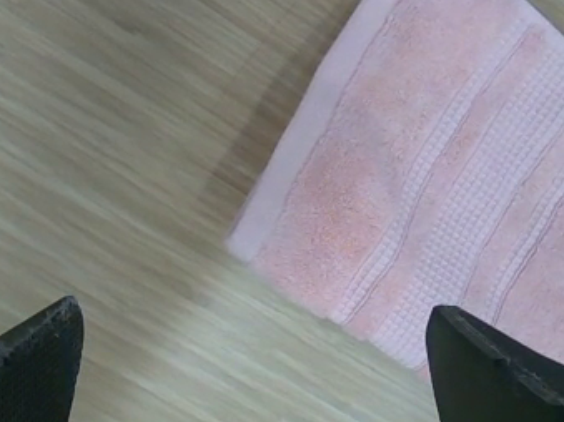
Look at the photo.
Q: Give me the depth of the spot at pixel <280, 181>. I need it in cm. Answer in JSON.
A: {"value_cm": 30.3}
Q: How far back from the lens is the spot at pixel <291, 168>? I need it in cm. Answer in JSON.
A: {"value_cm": 30.3}
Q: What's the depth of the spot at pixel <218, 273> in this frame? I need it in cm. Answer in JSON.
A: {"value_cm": 31.2}
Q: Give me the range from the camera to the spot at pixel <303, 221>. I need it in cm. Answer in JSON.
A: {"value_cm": 30.8}
